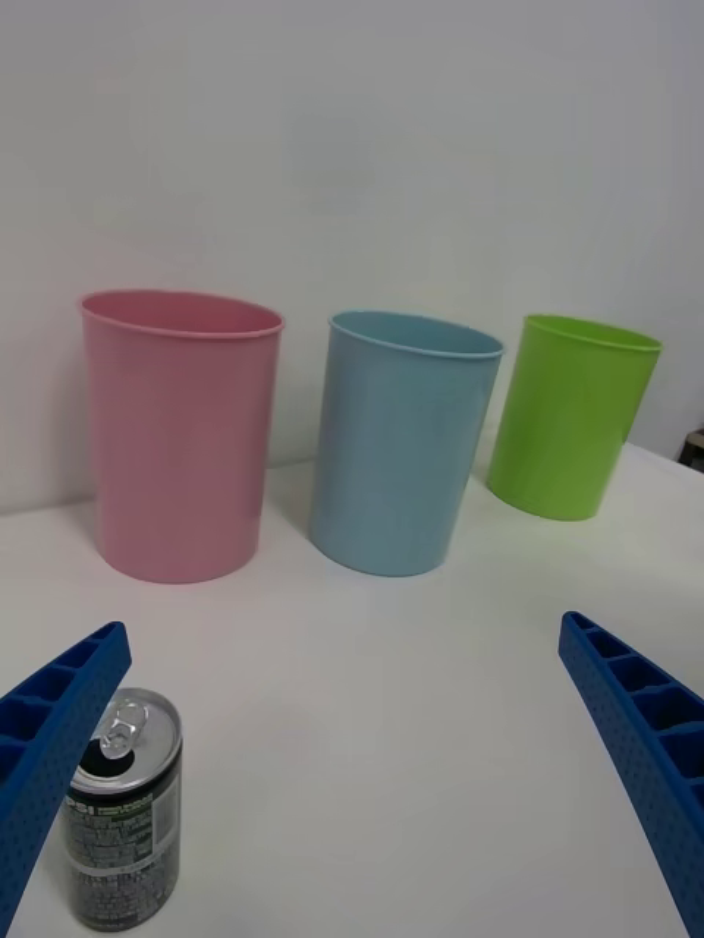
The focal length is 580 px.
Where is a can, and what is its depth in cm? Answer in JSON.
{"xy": [121, 822], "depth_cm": 23.3}
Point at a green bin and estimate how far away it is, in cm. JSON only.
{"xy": [568, 408], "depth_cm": 66.2}
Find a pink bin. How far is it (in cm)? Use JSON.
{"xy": [182, 412], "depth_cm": 43.4}
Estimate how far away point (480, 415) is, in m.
0.52
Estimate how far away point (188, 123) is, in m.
0.51
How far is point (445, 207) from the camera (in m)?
0.69
